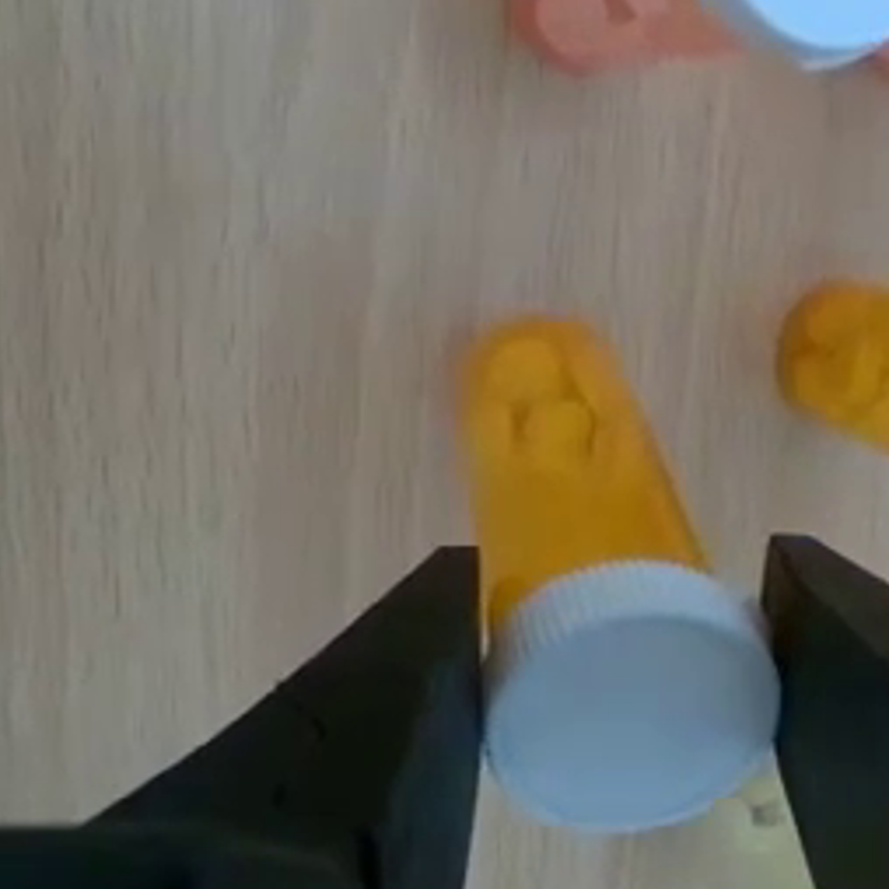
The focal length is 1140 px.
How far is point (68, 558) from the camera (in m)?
0.147
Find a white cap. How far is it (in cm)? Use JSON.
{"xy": [635, 673], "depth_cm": 9.7}
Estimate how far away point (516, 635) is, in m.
0.097
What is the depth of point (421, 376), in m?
0.156
